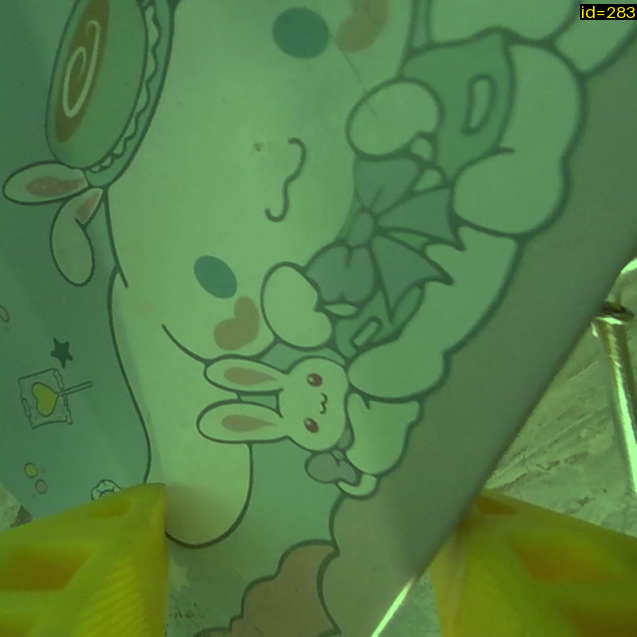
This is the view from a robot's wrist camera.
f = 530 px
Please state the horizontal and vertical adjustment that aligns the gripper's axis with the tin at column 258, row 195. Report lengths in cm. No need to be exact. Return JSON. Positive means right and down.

{"right_cm": -1, "down_cm": -5}

